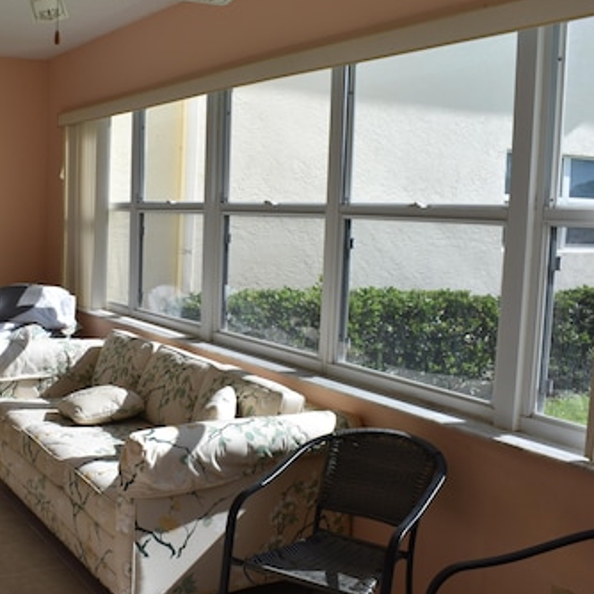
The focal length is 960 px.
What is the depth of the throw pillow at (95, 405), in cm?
438.7
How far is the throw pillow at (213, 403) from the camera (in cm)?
365.0
